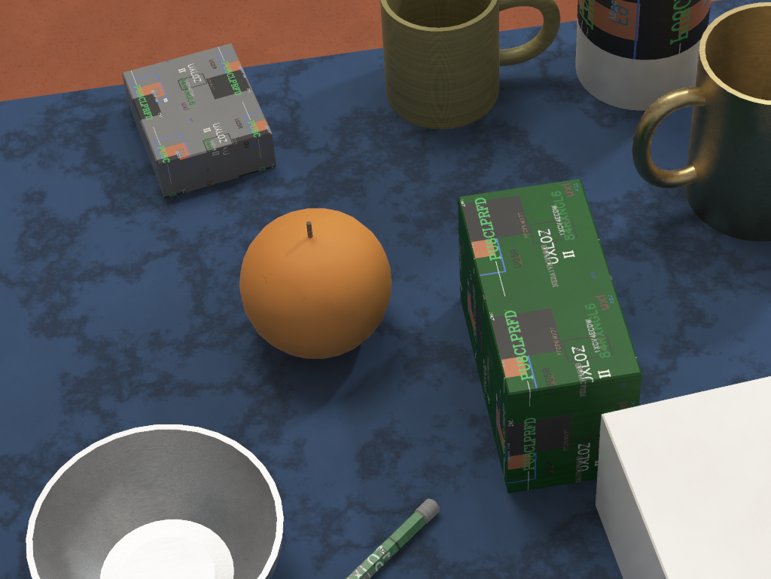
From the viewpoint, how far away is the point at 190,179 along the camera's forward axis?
3.539 feet

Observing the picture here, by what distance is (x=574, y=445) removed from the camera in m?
0.92

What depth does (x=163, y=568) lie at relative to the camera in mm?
919

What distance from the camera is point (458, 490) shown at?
94.5cm

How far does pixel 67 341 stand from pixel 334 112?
219 mm

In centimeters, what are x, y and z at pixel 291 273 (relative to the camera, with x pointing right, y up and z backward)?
(-4.7, 0.8, -95.3)

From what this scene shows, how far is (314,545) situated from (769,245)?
308 mm

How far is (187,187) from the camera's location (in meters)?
1.08

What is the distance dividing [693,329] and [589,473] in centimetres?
11.3

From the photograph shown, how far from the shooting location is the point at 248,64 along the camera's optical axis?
2.17 metres

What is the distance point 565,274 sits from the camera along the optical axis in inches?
36.43

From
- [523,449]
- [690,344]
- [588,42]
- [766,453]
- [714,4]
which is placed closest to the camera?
[766,453]

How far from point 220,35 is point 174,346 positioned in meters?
1.24

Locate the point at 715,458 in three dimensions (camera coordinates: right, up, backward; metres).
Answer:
(0.149, -0.076, -0.857)

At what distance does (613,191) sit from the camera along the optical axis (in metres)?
1.07

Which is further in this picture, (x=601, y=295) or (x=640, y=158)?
(x=640, y=158)

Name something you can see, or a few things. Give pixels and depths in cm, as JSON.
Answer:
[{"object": "box", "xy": [543, 330], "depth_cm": 90.3}]

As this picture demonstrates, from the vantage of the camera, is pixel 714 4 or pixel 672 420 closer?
pixel 672 420
